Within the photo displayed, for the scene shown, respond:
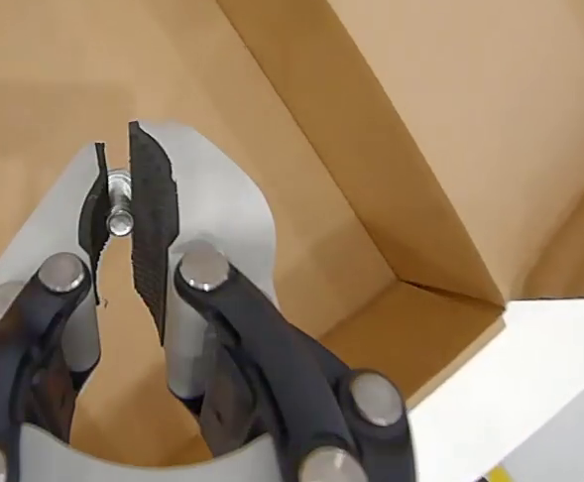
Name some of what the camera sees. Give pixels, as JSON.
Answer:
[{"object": "small metal bolt", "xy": [119, 215]}]

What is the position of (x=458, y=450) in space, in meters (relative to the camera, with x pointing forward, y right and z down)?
(0.321, 0.090, 0.120)

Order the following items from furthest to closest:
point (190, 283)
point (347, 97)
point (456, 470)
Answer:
point (456, 470) > point (347, 97) > point (190, 283)

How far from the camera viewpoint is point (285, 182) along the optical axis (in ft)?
0.84

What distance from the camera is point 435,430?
1.029 feet

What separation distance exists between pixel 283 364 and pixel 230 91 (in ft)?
0.61

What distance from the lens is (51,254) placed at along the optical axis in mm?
86

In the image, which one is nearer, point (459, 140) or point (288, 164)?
point (459, 140)

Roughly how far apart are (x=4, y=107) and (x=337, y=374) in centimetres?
20.1

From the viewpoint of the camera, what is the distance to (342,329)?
0.28 metres

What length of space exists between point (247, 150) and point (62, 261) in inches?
6.77

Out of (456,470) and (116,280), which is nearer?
(116,280)

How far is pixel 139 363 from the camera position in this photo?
24.5cm

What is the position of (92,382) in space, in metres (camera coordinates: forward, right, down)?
(0.238, -0.102, 0.075)

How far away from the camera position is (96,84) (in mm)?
212

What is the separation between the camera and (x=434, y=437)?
0.31 metres

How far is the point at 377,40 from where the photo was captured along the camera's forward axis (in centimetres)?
19.2

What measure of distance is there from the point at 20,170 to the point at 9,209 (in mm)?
20
